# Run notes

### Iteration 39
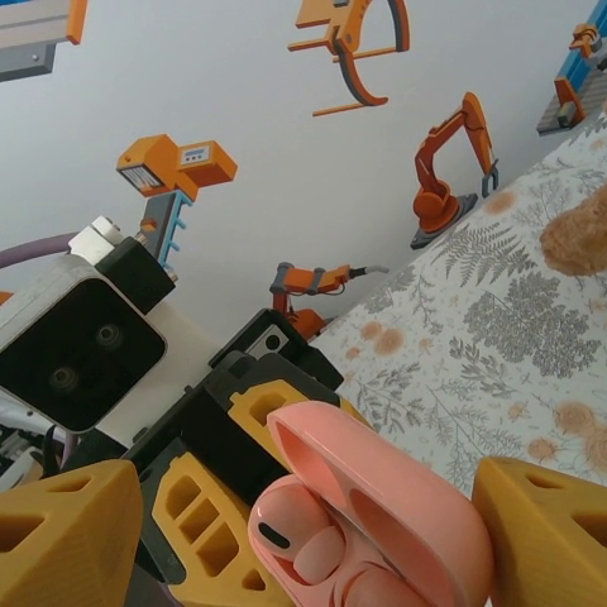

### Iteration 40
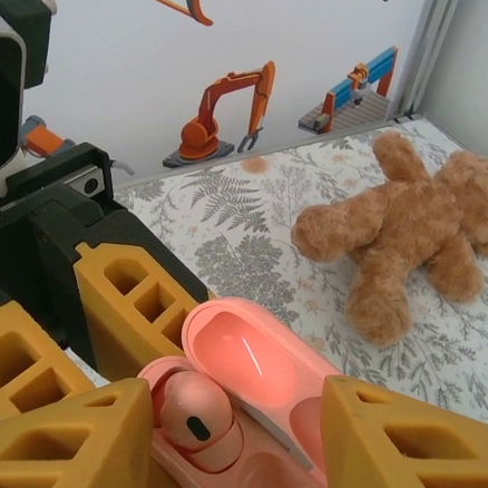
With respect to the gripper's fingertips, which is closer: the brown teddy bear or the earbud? The earbud
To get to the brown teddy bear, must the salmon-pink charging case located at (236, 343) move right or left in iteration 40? Right
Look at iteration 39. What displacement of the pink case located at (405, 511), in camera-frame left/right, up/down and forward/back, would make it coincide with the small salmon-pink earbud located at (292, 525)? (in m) Left: 0.019 meters, down: 0.014 meters, forward: 0.026 meters
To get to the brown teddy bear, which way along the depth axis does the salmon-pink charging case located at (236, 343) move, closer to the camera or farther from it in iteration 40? Farther
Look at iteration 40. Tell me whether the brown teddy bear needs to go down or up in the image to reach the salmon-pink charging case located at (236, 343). Down
